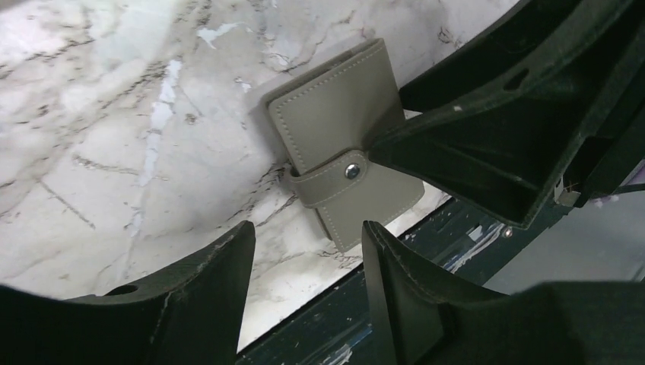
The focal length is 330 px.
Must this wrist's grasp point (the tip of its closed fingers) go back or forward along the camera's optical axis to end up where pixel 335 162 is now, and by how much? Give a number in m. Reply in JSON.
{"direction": "forward", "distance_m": 0.027}

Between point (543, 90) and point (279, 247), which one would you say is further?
point (279, 247)

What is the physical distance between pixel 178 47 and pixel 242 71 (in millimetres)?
30

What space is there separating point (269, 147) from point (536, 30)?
141 mm

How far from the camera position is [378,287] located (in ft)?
0.356

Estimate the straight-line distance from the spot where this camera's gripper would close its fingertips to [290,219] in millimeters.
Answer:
55

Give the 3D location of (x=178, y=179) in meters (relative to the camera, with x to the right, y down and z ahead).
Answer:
(-0.073, -0.004, 0.162)

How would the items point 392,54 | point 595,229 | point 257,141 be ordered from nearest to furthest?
point 257,141
point 392,54
point 595,229

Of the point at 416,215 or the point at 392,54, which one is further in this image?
the point at 416,215

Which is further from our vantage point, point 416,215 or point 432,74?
point 416,215

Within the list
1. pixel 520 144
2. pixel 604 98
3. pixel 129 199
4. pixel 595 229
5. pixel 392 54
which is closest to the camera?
pixel 604 98

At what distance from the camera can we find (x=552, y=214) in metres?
0.367

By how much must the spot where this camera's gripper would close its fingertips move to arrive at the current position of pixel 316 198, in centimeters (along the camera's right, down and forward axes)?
(0.3, -1.2, 3.0)

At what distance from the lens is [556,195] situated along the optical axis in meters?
0.143

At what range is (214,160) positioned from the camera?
0.551 ft

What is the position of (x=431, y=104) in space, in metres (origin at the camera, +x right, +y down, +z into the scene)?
(0.064, -0.049, 0.197)

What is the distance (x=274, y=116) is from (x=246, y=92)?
0.071 feet

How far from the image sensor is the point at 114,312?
0.047 m

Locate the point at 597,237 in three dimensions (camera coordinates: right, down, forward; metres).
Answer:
(0.381, 0.072, 0.456)

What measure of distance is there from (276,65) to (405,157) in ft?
0.263

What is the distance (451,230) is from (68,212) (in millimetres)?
268

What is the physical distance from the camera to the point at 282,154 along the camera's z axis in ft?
0.608

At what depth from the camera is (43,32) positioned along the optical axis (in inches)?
4.78

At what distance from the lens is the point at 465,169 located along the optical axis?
156mm

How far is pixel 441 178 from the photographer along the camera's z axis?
163 mm

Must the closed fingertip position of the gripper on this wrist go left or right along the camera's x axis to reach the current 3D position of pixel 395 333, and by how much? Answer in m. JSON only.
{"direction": "right", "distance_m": 0.025}

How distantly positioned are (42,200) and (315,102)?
0.417 feet
